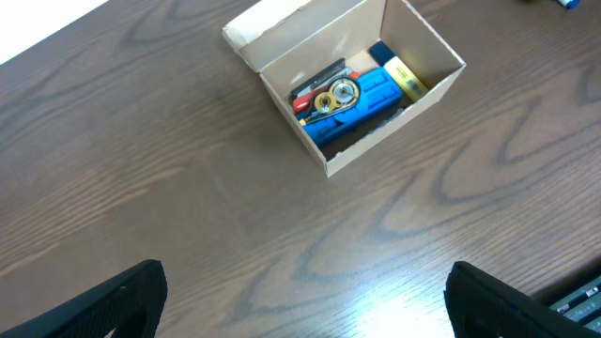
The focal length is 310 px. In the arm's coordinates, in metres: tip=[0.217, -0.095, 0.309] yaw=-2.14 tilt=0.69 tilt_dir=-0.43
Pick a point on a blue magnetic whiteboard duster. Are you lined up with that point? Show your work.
Blue magnetic whiteboard duster: pixel (380, 97)
Going straight down, the gripper lands at: (328, 247)
Offset right in the picture ≈ 0.073 m
Offset up in the picture ≈ 0.199 m
Picture right, in the arm's axes = (cos(yaw), sin(yaw)) = (cos(-2.14), sin(-2.14)) = (-0.539, -0.842)
Picture up, in the arm's axes = (-sin(yaw), cos(yaw)) = (0.842, -0.539)
Move = offset right × picture right + offset up × picture up = 0.073 × (-0.539, -0.842) + 0.199 × (0.842, -0.539) = (0.128, -0.169) m
New position = tip + move = (0.217, -0.095) + (0.128, -0.169) = (0.345, -0.264) m
Length of the move = √(0.128² + (-0.169)²) = 0.212 m
Lined up (within 0.02 m)? 0.212 ≥ 0.02, so no
